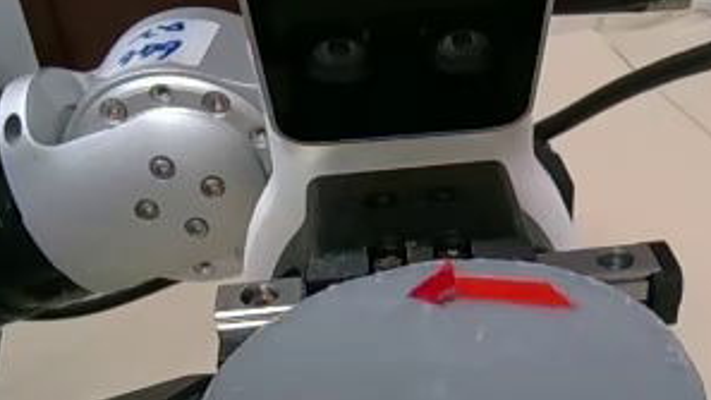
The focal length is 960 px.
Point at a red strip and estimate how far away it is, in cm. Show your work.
Position in the image: (448, 286)
Endpoints: (425, 281), (559, 287)
Apparent size = √((559 - 425)² + (287 - 281)²) = 134 px
True size ≈ 1.5 cm
Depth = focal length × true size / apparent size = 960 × 1.5 / 134 = 10.7 cm
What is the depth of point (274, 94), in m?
0.152
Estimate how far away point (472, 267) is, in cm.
11.0
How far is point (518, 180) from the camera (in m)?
0.176
